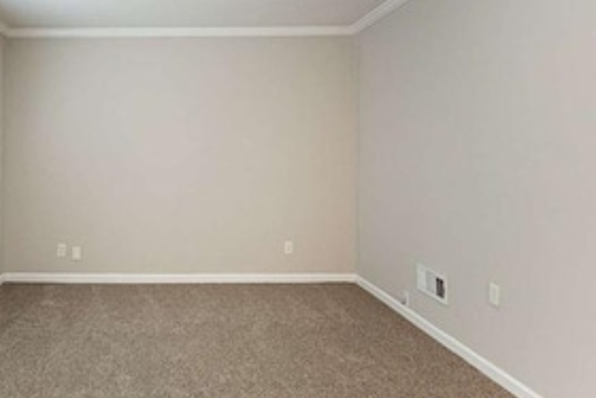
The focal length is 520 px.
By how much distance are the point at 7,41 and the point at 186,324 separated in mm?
3112

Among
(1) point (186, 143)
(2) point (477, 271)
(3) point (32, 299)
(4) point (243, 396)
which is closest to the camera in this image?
(4) point (243, 396)

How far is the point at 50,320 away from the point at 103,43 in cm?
257

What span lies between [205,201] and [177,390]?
7.87 ft

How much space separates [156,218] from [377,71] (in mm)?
2425

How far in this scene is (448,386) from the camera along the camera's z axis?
3.14 m

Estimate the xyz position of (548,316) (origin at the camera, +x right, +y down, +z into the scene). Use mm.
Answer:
(1141, 543, 2850)

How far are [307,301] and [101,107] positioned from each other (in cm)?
258

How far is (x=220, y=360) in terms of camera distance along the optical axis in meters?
3.21

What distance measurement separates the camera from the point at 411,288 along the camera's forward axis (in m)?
4.21

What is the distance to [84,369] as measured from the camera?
2.89 m

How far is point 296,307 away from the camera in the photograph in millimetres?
4404

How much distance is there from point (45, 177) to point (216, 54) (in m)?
2.03

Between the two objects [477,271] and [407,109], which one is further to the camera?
[407,109]

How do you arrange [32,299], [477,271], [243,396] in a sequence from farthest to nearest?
1. [32,299]
2. [477,271]
3. [243,396]

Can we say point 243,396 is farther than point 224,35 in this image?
No

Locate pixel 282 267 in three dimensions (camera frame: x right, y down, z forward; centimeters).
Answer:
(-22, 64, 516)

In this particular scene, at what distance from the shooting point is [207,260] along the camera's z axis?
16.3ft

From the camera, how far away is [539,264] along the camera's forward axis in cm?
289

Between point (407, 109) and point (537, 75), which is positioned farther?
point (407, 109)

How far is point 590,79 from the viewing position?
8.32 ft

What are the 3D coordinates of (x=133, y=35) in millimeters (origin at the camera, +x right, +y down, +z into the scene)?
(-1590, -1570, 4596)

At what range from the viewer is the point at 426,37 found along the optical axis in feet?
12.7
